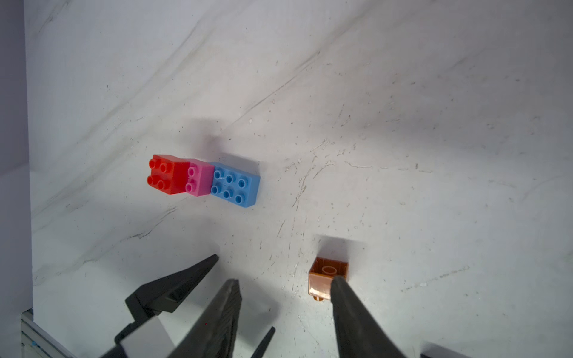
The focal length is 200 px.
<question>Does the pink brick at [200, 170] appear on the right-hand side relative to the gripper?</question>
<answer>no</answer>
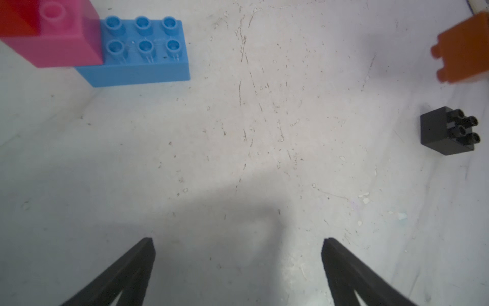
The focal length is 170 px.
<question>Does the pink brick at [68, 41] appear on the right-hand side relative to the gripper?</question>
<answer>no</answer>
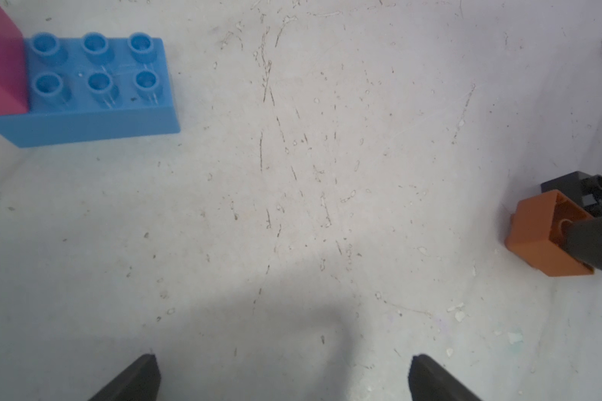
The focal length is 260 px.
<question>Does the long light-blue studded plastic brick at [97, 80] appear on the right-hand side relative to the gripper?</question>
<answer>no</answer>
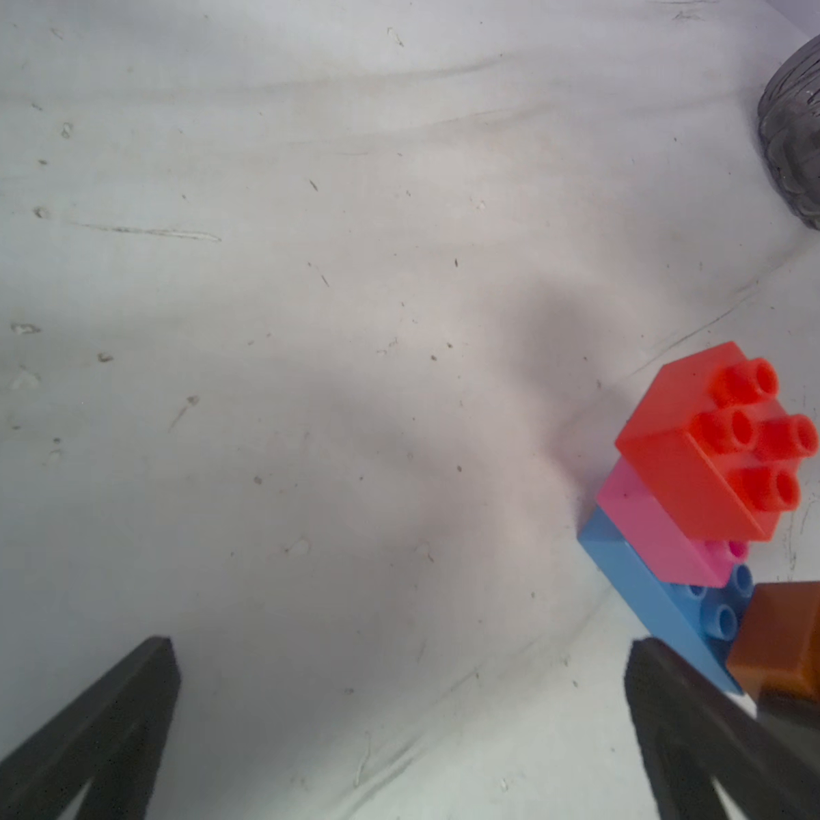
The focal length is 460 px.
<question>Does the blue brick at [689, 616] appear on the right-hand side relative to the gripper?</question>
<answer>yes</answer>
